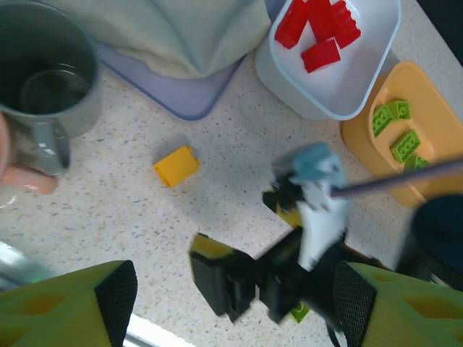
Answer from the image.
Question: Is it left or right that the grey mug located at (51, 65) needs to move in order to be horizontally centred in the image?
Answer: right

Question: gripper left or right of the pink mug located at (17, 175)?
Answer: right

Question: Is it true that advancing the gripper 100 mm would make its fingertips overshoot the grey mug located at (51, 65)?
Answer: no

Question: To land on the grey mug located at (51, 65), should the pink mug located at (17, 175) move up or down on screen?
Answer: up

